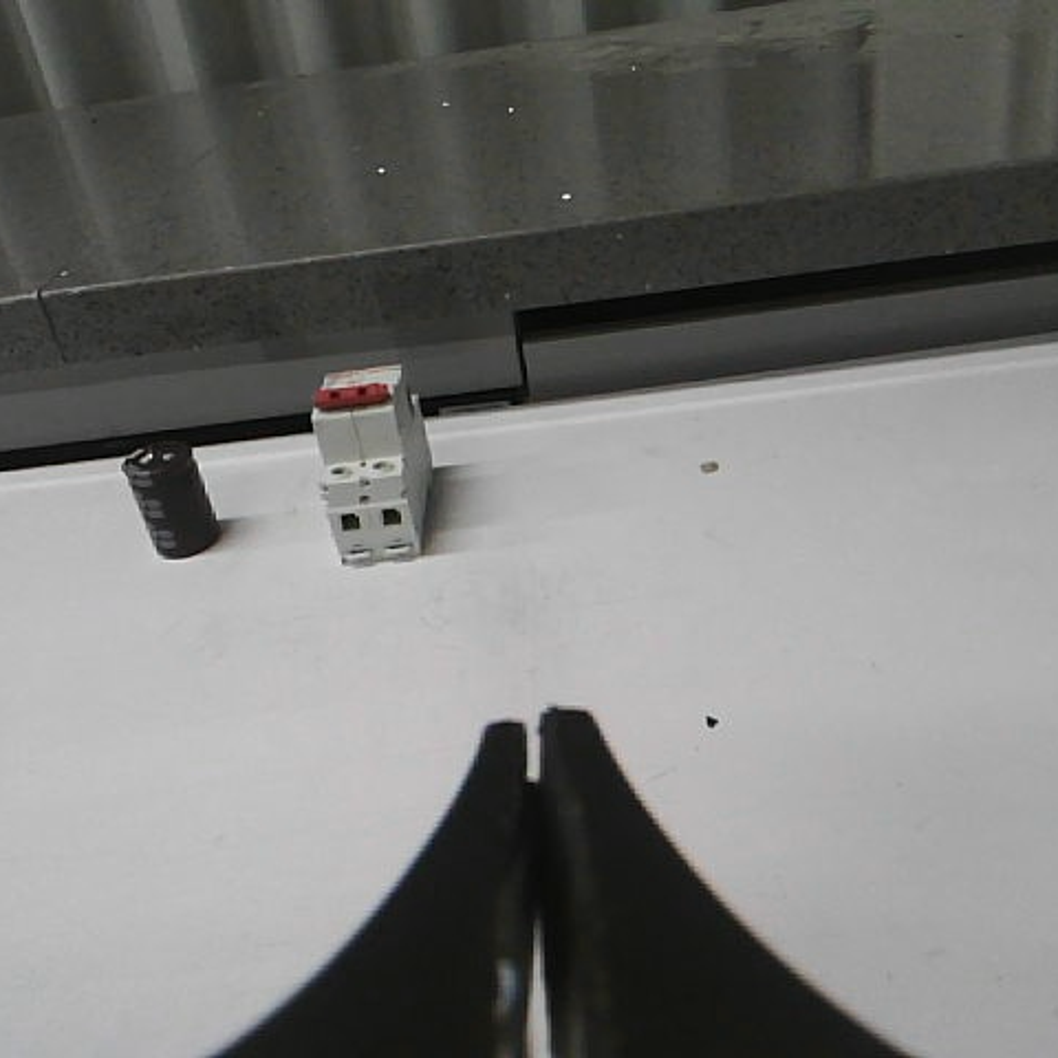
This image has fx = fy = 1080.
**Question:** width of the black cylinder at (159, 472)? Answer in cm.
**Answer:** 2.8

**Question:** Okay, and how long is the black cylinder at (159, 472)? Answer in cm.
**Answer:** 5.2

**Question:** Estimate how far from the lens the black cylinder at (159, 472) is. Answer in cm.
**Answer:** 46.9

